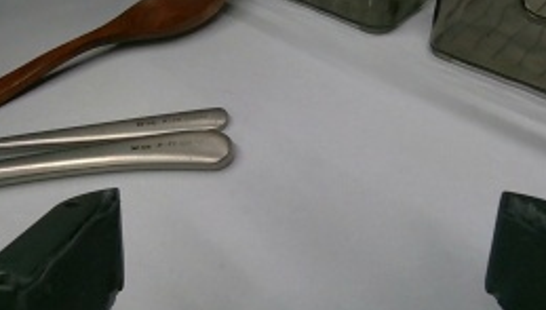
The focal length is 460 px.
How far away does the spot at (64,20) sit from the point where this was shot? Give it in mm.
about 267mm
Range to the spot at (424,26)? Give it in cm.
about 22.8cm
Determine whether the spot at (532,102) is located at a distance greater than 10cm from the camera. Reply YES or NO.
YES
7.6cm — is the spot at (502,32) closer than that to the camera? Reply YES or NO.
NO
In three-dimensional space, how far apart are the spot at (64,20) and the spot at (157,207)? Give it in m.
about 0.161m
